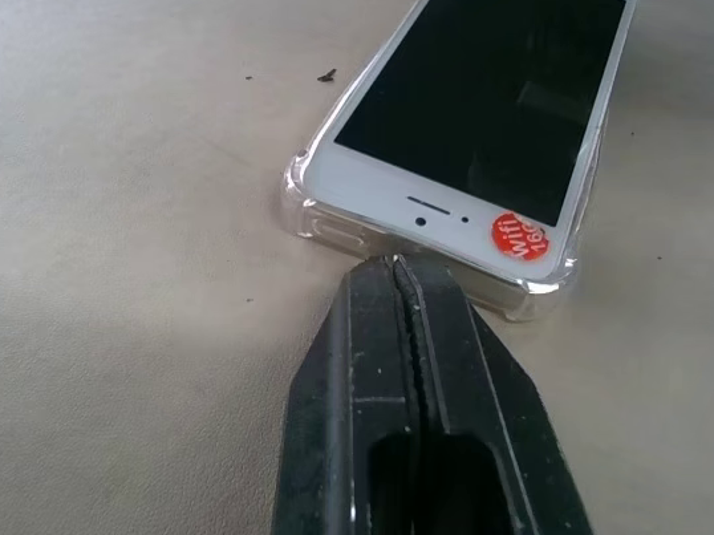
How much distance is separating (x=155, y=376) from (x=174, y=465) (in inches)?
0.60

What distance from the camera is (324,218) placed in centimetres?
10.3

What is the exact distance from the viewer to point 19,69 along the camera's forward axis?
124 mm

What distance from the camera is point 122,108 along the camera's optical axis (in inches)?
4.73

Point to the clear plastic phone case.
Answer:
[319,223]

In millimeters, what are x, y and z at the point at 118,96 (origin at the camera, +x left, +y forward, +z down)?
(57, 122, -41)

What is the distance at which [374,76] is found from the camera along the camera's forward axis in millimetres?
124

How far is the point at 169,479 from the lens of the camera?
79mm

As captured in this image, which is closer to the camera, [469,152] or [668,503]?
[668,503]

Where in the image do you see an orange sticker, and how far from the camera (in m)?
(523, 235), 0.102 m

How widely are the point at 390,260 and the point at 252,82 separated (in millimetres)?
62

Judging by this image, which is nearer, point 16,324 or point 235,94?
point 16,324

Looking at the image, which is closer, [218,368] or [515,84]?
[218,368]

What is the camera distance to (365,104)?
11.9 centimetres

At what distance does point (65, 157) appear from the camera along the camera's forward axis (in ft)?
0.362

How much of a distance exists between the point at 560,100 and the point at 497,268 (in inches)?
2.12

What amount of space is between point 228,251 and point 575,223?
6.9cm

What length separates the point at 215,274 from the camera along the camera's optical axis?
9.9cm

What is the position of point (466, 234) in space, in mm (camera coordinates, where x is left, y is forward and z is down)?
(-21, 101, -6)
